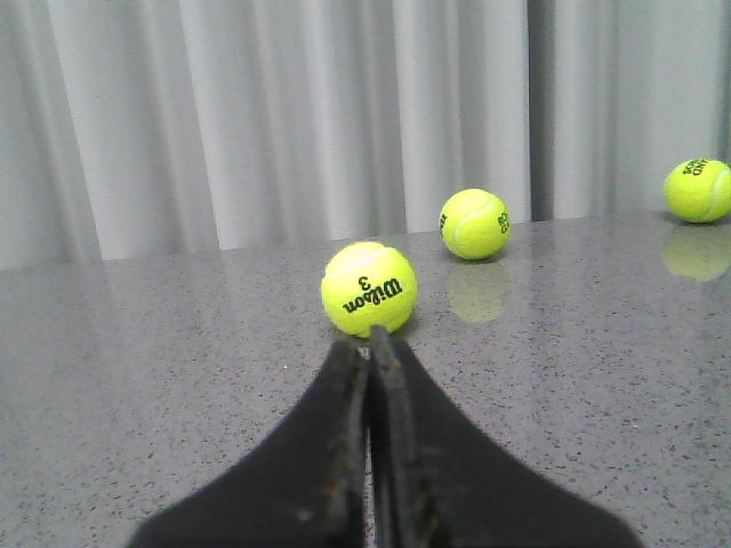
Please determine whether the spot at (578, 298) is closer to the camera than the spot at (27, 66). Return a boolean. -> true
Please determine whether the spot at (263, 91) is closer to the camera than the spot at (58, 417). Return a boolean. -> false
Please determine whether the spot at (512, 247) is closer to the camera than the spot at (3, 214). Return a boolean. -> true
How far is the spot at (310, 120) from where the picture was taken, in cm? -> about 63.3 centimeters
Report the point-to-point distance between the spot at (58, 417) and the spot at (27, 66). (Unit: cm) -> about 47.1 centimeters
